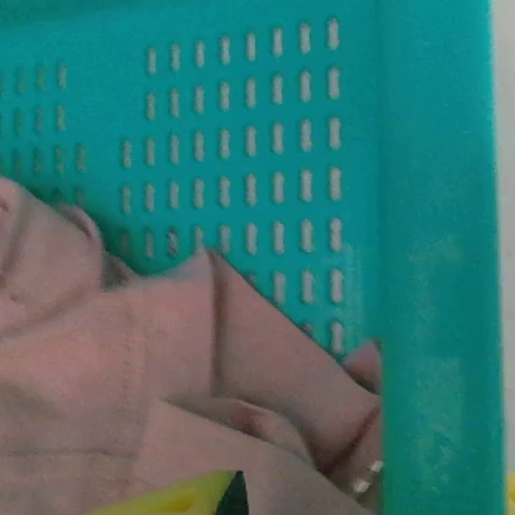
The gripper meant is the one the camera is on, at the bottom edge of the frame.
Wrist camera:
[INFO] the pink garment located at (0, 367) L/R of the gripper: Left
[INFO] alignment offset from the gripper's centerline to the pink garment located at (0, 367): 9.3 centimeters left / 2.0 centimeters down
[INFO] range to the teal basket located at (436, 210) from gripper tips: 5.1 centimeters
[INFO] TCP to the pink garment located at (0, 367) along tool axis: 6.4 centimeters
